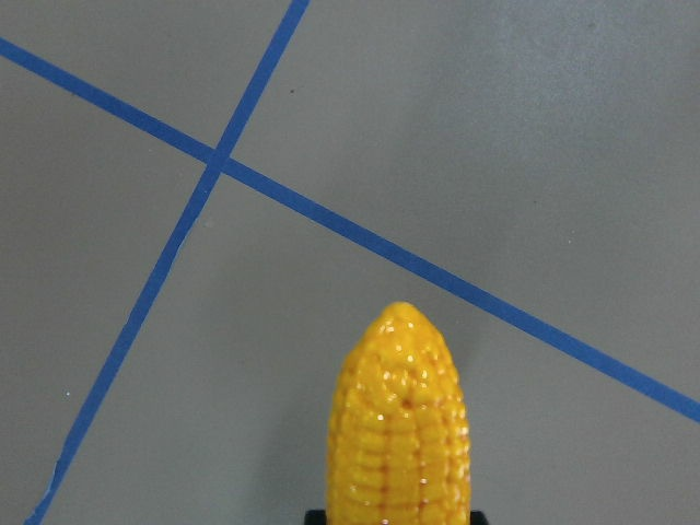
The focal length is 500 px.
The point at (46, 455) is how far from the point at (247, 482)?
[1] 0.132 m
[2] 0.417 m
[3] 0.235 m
1
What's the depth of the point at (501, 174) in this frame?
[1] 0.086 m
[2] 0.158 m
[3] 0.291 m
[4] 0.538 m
3
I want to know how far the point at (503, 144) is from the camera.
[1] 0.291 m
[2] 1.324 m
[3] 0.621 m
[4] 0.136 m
1
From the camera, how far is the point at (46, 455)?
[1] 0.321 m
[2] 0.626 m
1
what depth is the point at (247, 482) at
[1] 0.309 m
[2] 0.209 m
1
